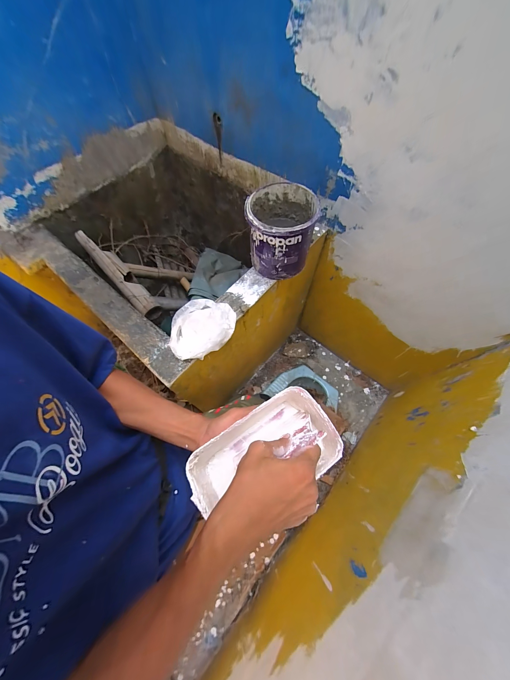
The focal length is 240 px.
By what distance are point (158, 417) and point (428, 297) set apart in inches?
32.48

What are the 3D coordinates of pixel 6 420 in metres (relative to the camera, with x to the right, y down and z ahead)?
(-0.196, 0.064, 0.188)

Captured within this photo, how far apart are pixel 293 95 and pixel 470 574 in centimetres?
108.0

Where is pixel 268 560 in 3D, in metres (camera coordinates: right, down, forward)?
(0.060, 0.972, 1.054)

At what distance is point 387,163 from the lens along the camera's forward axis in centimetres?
58.4

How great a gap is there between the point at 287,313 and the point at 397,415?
2.100 ft

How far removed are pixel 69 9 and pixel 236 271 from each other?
0.848 metres

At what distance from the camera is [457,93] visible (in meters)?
0.427

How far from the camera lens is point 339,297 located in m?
1.057

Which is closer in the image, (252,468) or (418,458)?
(252,468)

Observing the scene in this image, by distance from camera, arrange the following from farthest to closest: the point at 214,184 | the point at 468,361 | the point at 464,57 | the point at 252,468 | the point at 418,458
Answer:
the point at 214,184 > the point at 468,361 > the point at 418,458 > the point at 464,57 > the point at 252,468

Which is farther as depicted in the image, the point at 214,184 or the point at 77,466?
the point at 214,184

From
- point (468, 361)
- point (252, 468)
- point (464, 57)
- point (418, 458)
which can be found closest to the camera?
point (252, 468)

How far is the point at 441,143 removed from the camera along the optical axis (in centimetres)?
49.0

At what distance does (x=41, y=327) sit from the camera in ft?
0.819

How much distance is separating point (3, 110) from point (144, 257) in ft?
2.124

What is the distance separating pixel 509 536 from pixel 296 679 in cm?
54.4

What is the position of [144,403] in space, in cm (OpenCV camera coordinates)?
(-17.6, 10.1, 38.1)

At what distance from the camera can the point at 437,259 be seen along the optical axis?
64.0cm

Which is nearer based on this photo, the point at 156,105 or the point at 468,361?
the point at 468,361

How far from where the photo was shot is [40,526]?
209 mm

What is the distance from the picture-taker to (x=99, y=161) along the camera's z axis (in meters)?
0.884

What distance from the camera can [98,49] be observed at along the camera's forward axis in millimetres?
673
